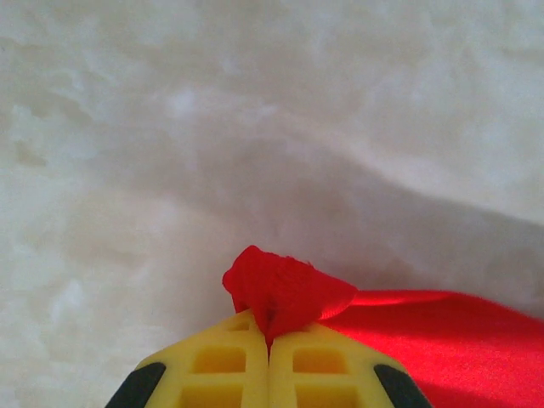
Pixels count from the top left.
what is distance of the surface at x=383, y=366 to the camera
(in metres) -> 0.064 metres
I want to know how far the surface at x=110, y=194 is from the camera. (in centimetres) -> 12.2 centimetres
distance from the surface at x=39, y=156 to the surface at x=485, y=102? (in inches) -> 6.5 inches
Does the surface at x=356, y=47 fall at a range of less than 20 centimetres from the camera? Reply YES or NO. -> YES
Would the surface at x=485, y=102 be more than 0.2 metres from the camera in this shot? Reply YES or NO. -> NO
